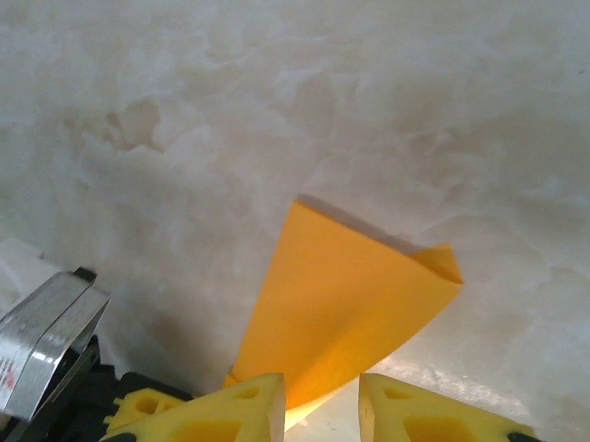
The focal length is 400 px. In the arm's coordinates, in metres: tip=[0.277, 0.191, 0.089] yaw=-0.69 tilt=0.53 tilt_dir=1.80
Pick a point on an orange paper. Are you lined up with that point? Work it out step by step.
Orange paper: pixel (343, 299)
Spot straight below the gripper: (402, 303)
Error right in the image ~ -0.026 m
Error up in the image ~ -0.001 m
Image right, in the arm's axes = (cos(yaw), sin(yaw)) = (cos(-0.69), sin(-0.69)) = (0.771, -0.637)
Image up, in the arm's axes = (-sin(yaw), cos(yaw)) = (0.637, 0.771)
Move = error right * image right + error up * image up = -0.026 * (0.771, -0.637) + (-0.001) * (0.637, 0.771) = (-0.021, 0.016) m
Goal = tip + move = (0.277, 0.191) + (-0.021, 0.016) = (0.256, 0.207) m
Length of the move = sqrt((-0.021)**2 + 0.016**2) = 0.026 m
Lined up (within 0.02 m)? 0.026 >= 0.02, so no
